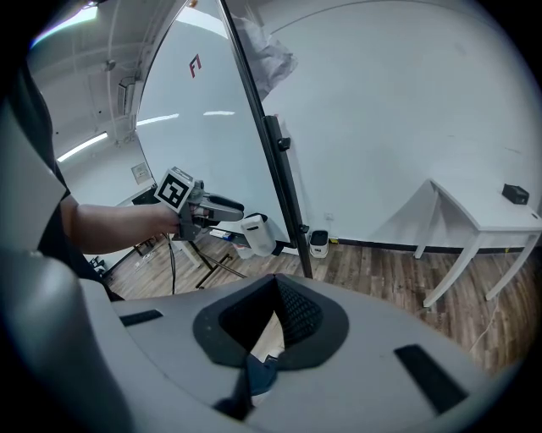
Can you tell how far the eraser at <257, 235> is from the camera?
Depth: 33.5cm.

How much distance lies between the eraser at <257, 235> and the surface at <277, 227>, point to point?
6.2cm or so.

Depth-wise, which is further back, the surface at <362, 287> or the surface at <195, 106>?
Probably the surface at <362, 287>.

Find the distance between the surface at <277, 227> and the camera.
I'd say 35.6cm.

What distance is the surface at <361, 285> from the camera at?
Roughly 89.0cm from the viewpoint.

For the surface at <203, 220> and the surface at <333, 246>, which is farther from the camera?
That would be the surface at <333, 246>.

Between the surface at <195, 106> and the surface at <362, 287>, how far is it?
roughly 148.2cm

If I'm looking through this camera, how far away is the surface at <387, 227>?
Its depth is about 95.7cm.

